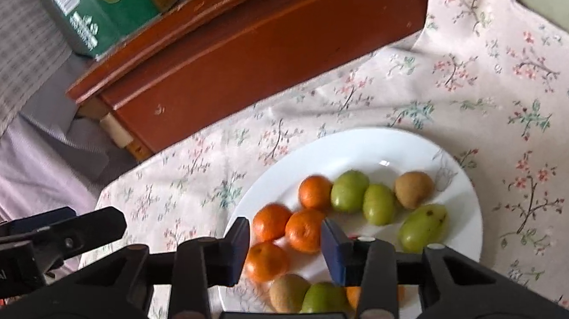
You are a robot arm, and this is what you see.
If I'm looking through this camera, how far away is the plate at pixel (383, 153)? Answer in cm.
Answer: Maybe 26.0 cm.
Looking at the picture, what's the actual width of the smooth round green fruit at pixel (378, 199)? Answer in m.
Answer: That'd be about 0.023 m.
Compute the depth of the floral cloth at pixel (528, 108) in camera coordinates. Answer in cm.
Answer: Somewhere near 21.5 cm.
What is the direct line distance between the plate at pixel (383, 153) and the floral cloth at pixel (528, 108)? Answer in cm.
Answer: The distance is about 14.1 cm.
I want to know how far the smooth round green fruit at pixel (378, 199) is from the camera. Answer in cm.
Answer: 21.7 cm.
